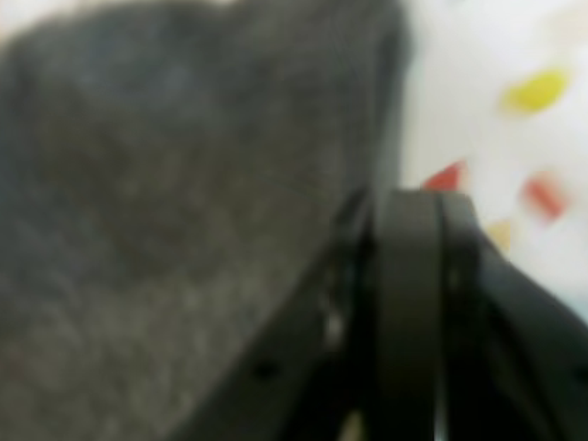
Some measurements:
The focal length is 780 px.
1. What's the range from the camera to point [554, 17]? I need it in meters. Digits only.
0.138
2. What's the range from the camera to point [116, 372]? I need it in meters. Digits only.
0.130
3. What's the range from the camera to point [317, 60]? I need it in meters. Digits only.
0.128
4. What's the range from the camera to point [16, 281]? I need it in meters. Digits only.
0.133
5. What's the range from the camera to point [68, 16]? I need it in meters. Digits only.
0.138
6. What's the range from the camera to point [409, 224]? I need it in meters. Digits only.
0.102
